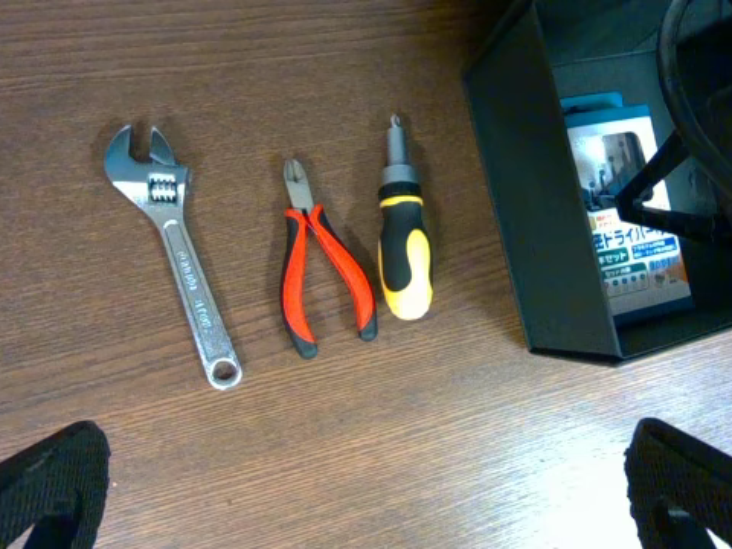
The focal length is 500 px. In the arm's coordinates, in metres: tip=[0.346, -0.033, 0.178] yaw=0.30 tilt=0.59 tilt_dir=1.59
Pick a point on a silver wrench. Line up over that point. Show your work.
Silver wrench: pixel (150, 182)
Where the gripper would land: (316, 368)
Offset right in the image ≈ -0.090 m
Offset up in the image ≈ 0.098 m
Image right, in the arm's axes = (cos(yaw), sin(yaw)) = (cos(0.30), sin(0.30)) = (0.955, 0.296)
Image up, in the arm's axes = (-sin(yaw), cos(yaw)) = (-0.296, 0.955)
Move = offset right * image right + offset up * image up = -0.090 * (0.955, 0.296) + 0.098 * (-0.296, 0.955) = (-0.115, 0.067) m
Target = tip + move = (0.346, -0.033) + (-0.115, 0.067) = (0.231, 0.034) m
Distance to move = sqrt((-0.115)^2 + 0.067^2) = 0.133 m
Lined up before moving (within 0.02 m)? 0.133 >= 0.02, so no
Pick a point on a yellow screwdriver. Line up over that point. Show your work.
Yellow screwdriver: pixel (403, 244)
Where the gripper would land: (316, 368)
Offset right in the image ≈ 0.043 m
Offset up in the image ≈ 0.068 m
Image right, in the arm's axes = (cos(yaw), sin(yaw)) = (cos(0.30), sin(0.30)) = (0.955, 0.296)
Image up, in the arm's axes = (-sin(yaw), cos(yaw)) = (-0.296, 0.955)
Move = offset right * image right + offset up * image up = 0.043 * (0.955, 0.296) + 0.068 * (-0.296, 0.955) = (0.021, 0.078) m
Target = tip + move = (0.346, -0.033) + (0.021, 0.078) = (0.367, 0.045) m
Distance to move = sqrt(0.021^2 + 0.078^2) = 0.081 m
Lined up before moving (within 0.02 m)? 0.081 >= 0.02, so no
